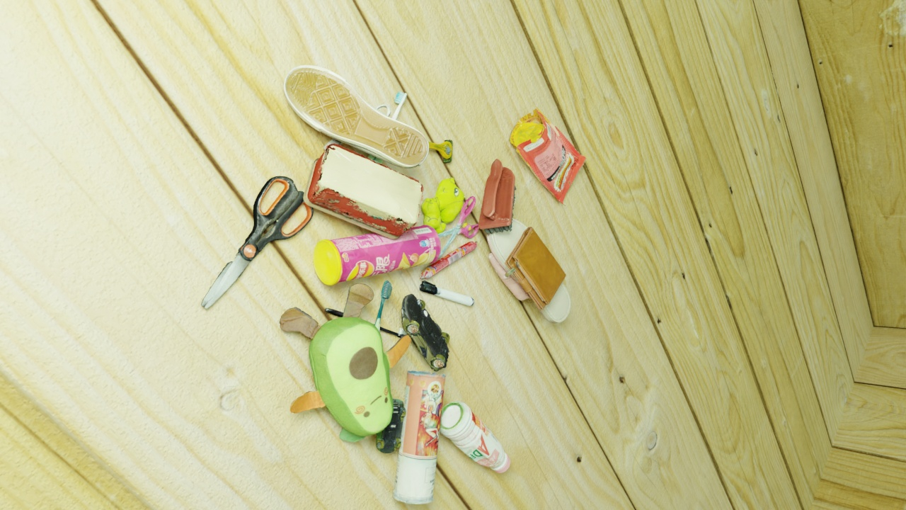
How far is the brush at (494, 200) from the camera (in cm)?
123.4
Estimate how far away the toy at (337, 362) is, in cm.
101.1
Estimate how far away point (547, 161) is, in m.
1.328
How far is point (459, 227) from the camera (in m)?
1.183
